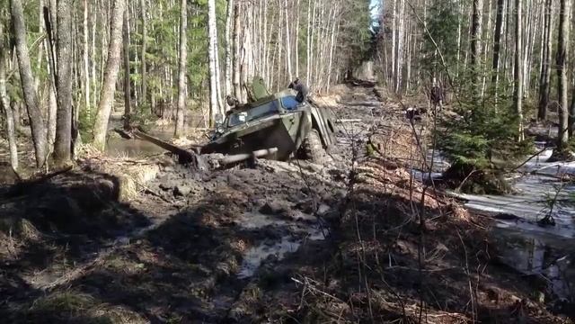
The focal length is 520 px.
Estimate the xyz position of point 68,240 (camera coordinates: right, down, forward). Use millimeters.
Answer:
(-3141, 1129, 7473)

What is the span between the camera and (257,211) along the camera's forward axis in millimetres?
9555

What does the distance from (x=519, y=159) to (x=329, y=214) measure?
164 inches

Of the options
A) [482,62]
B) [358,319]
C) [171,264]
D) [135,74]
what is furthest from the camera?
[135,74]

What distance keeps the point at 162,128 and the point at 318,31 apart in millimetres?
20992

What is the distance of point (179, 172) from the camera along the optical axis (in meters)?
11.5

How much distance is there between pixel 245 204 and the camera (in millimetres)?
9828

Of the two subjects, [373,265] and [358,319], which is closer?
[358,319]

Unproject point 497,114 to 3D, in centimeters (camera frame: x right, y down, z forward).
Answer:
(393, -88, 976)

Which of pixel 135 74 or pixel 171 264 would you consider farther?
pixel 135 74

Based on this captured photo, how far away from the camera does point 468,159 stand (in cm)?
963

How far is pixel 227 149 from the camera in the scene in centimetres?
1278

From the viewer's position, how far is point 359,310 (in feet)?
14.2

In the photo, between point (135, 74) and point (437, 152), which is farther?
point (135, 74)

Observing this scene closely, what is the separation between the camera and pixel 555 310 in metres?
4.79

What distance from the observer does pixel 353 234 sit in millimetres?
6348

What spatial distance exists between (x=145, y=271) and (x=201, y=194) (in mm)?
4275

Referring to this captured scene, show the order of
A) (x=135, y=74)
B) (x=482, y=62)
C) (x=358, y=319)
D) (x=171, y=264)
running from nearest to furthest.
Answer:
(x=358, y=319) < (x=171, y=264) < (x=482, y=62) < (x=135, y=74)

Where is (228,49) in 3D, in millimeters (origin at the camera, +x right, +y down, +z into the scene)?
(-2521, -4830, 22297)

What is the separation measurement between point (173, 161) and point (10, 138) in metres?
4.17

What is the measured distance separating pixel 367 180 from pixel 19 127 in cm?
1953

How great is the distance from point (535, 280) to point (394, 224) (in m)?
1.80

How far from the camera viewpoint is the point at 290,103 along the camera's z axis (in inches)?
501
